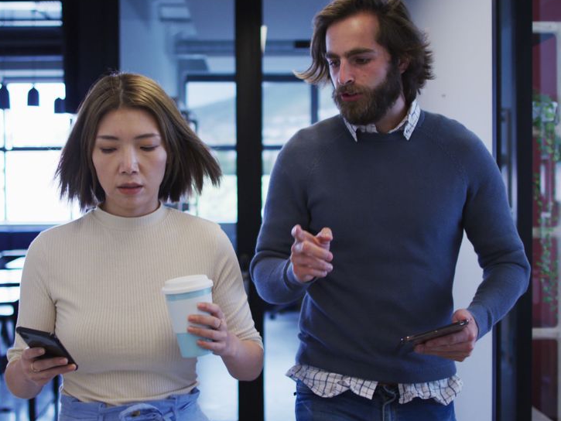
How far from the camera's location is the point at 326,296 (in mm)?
1515

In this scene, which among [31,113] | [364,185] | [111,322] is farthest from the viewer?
[31,113]

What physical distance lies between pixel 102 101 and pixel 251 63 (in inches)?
78.6

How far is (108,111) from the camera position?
1.33m

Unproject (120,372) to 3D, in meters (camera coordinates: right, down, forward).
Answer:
(-0.33, 0.33, 1.29)

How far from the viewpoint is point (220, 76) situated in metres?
3.41

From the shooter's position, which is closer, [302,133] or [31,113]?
[302,133]

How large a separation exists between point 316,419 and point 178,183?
0.64 meters

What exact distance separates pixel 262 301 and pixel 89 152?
7.04 feet

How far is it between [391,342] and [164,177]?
0.64 meters

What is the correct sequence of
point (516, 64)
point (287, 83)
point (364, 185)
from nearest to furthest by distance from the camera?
1. point (364, 185)
2. point (516, 64)
3. point (287, 83)

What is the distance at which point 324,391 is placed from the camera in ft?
4.84

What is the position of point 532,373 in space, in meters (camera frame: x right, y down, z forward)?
(1.00, 0.65, 2.54)

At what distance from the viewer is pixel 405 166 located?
59.7 inches

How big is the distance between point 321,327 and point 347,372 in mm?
123

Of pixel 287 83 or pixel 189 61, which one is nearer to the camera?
pixel 189 61

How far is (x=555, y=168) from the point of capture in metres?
2.47

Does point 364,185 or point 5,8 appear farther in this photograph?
point 5,8

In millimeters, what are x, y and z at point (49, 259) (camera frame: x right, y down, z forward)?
(-484, 103, 1325)

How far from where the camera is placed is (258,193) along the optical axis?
129 inches

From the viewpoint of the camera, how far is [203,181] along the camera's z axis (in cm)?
148

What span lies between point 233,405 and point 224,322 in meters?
2.41

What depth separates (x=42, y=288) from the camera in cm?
131
